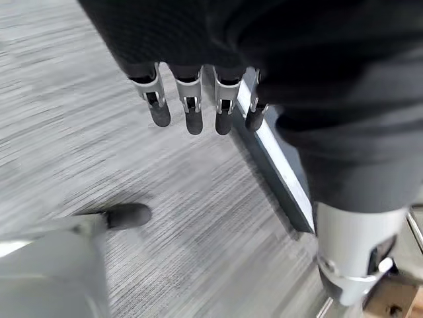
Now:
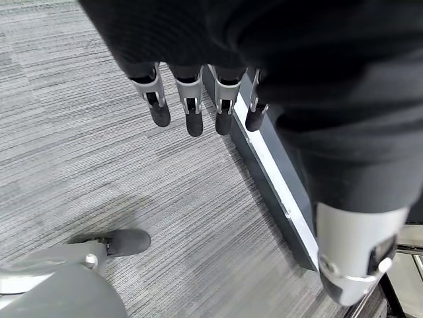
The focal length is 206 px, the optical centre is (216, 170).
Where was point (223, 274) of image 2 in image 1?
[223, 241]
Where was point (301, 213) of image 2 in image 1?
[297, 179]
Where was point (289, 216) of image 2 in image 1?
[285, 183]
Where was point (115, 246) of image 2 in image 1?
[116, 219]
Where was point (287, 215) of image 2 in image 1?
[283, 183]
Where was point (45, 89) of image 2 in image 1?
[31, 66]
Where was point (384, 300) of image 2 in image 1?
hidden
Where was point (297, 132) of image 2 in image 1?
on the gripper
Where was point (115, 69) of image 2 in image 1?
[100, 42]
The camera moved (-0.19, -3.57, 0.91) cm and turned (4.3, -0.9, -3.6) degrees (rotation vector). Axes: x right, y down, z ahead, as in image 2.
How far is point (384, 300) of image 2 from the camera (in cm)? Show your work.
In image 1: hidden, so can't triangulate
Depth by eye ~ 76.5 cm
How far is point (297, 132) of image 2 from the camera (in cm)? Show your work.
In image 1: it moves with the camera, so can't triangulate
Depth by eye ~ 6.1 cm
